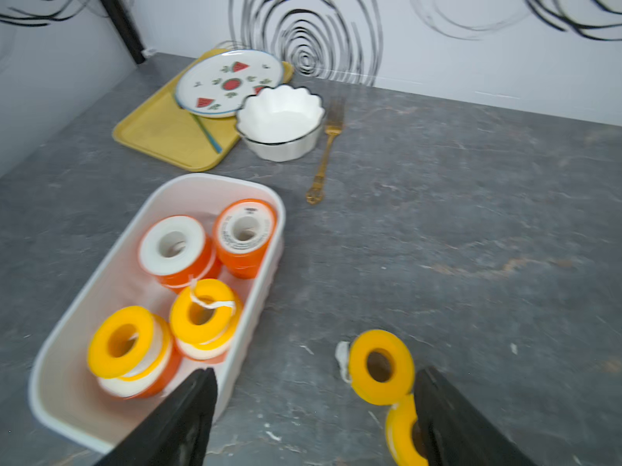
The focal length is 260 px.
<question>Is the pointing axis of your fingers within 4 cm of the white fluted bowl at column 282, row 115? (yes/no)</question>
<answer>no</answer>
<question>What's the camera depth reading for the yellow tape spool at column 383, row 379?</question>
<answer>Roughly 25.1 cm from the viewpoint.</answer>
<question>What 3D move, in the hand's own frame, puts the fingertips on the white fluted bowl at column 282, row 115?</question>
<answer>Measured from the fingertips in the gripper's own frame, the white fluted bowl at column 282, row 115 lies 6.1 cm to the left, 5.4 cm up and 43.0 cm forward.</answer>
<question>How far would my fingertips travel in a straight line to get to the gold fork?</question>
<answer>roughly 41.5 cm</answer>
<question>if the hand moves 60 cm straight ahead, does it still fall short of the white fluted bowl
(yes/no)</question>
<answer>no</answer>
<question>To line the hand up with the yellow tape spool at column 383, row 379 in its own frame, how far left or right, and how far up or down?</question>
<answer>The gripper should go 6.5 cm to the right and 14.3 cm down.</answer>
